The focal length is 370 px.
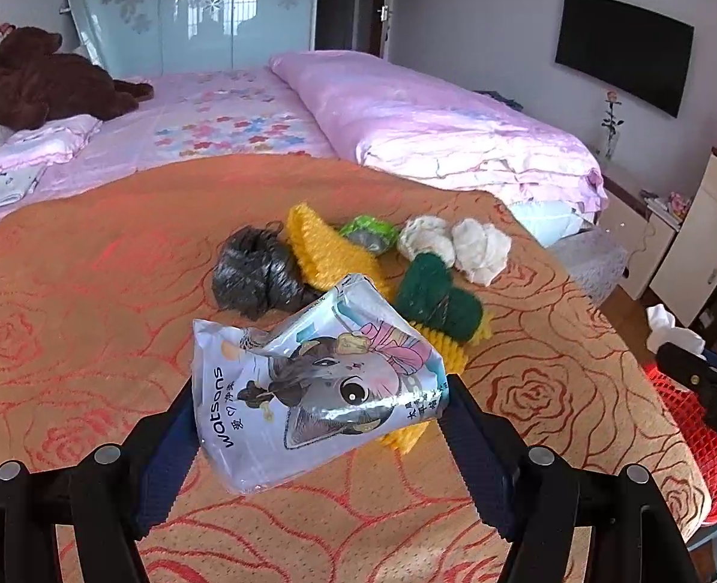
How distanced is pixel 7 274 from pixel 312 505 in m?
0.310

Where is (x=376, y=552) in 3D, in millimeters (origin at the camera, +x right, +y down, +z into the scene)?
(11, 115, 135)

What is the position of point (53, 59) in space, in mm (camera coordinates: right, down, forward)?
(-1118, -887, 817)

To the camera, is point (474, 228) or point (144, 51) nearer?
point (474, 228)

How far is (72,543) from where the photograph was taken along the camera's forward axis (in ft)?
0.333

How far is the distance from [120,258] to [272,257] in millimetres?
149

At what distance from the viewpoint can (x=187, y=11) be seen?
7.713 ft

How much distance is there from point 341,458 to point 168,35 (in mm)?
3702

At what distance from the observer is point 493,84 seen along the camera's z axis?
2421 millimetres

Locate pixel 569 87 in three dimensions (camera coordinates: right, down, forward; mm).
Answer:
(1356, -1247, 1785)

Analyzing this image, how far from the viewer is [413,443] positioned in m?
0.170

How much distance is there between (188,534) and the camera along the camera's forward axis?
0.125 meters

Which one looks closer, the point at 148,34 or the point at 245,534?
the point at 245,534

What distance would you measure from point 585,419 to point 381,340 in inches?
7.41

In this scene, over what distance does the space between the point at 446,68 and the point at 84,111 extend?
2986mm

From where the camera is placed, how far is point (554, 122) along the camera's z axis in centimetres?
201.2

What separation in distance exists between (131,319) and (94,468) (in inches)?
7.03

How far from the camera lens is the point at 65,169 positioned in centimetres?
69.8

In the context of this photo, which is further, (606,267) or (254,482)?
(606,267)

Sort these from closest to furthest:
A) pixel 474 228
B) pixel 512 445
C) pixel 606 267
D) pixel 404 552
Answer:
pixel 512 445 < pixel 404 552 < pixel 474 228 < pixel 606 267

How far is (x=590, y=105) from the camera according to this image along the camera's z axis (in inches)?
66.45

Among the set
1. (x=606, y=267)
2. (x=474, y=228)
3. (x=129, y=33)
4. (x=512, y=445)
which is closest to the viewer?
(x=512, y=445)

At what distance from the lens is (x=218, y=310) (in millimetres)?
229
